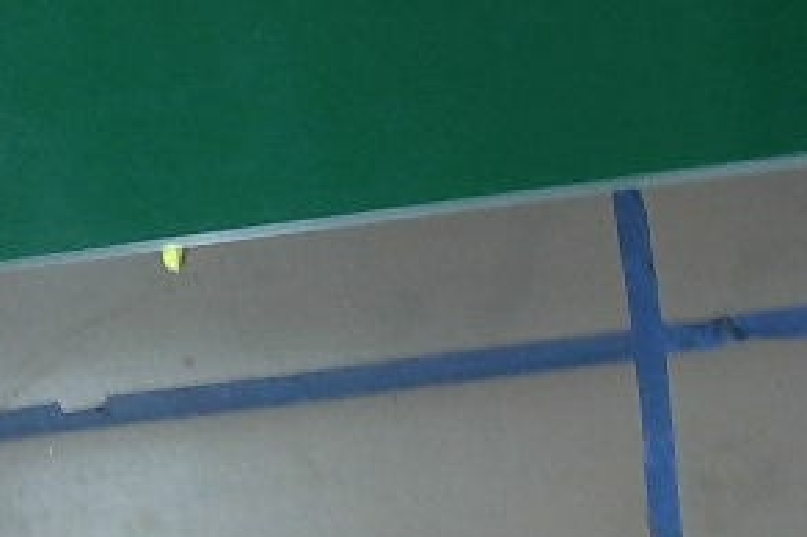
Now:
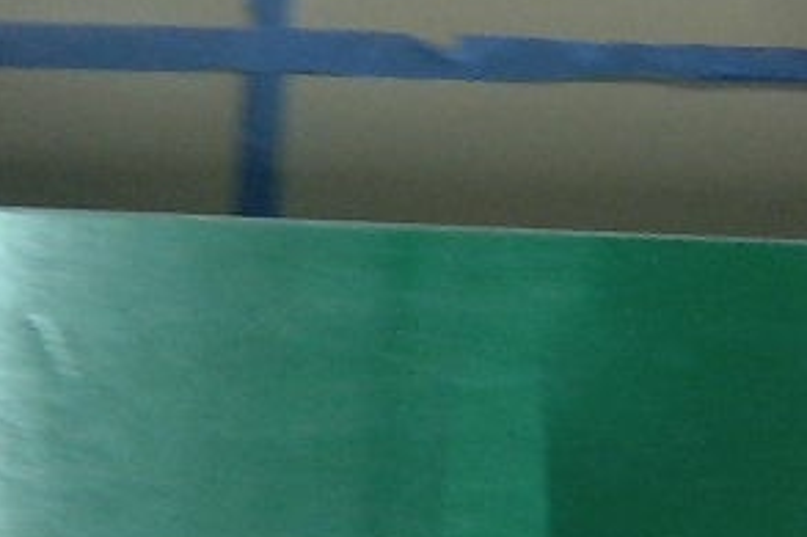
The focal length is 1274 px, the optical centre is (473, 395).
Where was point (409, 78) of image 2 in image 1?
out of view
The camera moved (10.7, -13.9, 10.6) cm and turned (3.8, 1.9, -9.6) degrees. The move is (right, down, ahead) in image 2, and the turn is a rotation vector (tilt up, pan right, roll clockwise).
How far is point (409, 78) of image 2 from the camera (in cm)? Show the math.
Same point in image 1: out of view, so can't triangulate
Depth ≈ 29.8 cm
